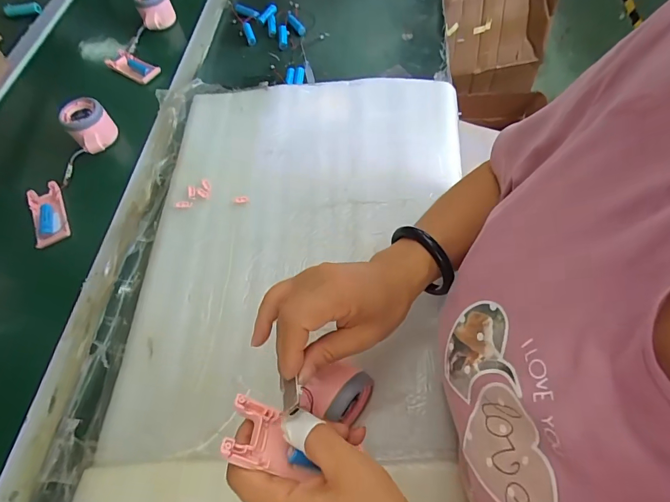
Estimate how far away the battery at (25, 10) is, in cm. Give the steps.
Endpoints: (3, 11), (41, 7)
Actual size ≈ 7.7 cm
Size in pixels = sqrt((41 - 3)^2 + (11 - 7)^2) = 38 px
Focal length ≈ 390 px
Distance = focal length * actual size / size in pixels = 390 * 7.7 / 38 = 79.0 cm
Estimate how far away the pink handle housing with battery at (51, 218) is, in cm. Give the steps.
Endpoints: (48, 181), (60, 241)
Actual size ≈ 8.1 cm
Size in pixels = sqrt((60 - 48)^2 + (241 - 181)^2) = 61 px
Distance = focal length * actual size / size in pixels = 390 * 8.1 / 61 = 51.8 cm
